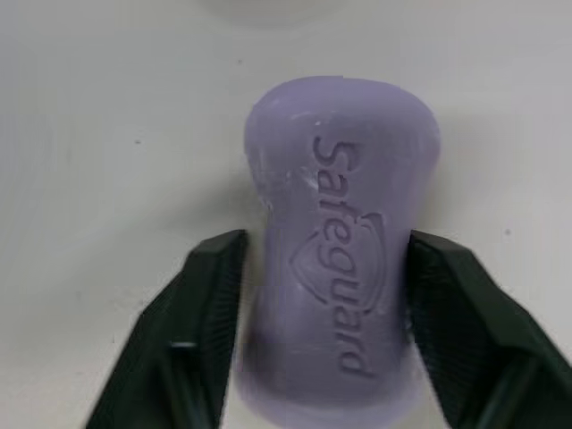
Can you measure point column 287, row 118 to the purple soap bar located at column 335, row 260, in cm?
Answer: ~3.3 cm
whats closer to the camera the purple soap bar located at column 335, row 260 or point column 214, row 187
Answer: The purple soap bar located at column 335, row 260 sits closer.
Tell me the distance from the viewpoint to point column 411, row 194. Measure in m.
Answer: It's roughly 0.085 m from the lens.
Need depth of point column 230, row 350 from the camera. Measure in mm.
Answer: It's about 78 mm away.
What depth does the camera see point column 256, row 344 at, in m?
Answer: I'd estimate 0.083 m.
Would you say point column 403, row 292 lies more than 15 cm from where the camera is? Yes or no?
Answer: No
